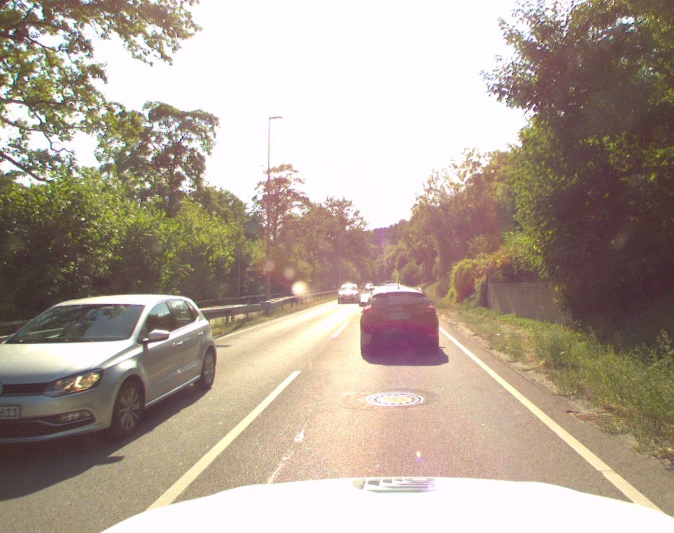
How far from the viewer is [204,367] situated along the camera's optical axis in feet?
25.7

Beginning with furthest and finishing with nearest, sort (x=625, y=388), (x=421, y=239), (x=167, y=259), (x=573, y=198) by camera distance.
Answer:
(x=421, y=239), (x=167, y=259), (x=573, y=198), (x=625, y=388)

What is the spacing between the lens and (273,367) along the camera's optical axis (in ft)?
32.7

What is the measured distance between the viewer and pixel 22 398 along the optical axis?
776cm

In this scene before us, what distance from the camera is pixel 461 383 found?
7.67 meters

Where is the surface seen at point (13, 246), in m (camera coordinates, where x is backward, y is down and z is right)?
(-14.52, -0.48, -8.33)

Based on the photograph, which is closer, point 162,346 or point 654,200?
point 162,346

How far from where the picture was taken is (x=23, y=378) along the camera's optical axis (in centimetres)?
902

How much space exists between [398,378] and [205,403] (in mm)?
2949

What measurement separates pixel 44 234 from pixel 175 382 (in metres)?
9.91

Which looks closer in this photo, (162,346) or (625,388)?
(625,388)

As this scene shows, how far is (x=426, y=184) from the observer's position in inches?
1994

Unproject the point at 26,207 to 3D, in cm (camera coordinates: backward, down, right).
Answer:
(-1565, -162, -864)

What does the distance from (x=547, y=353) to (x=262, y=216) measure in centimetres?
4886

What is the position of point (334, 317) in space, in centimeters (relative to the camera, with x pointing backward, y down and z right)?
(-2456, 239, -3)

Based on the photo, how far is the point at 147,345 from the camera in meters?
7.50

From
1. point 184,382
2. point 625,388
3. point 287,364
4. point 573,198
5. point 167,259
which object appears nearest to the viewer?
point 625,388

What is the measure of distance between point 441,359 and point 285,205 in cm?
4492

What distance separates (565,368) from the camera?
820cm

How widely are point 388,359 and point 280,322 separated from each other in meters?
11.8

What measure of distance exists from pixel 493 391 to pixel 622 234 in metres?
5.84

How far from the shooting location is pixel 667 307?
908 cm

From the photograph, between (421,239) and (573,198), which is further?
(421,239)
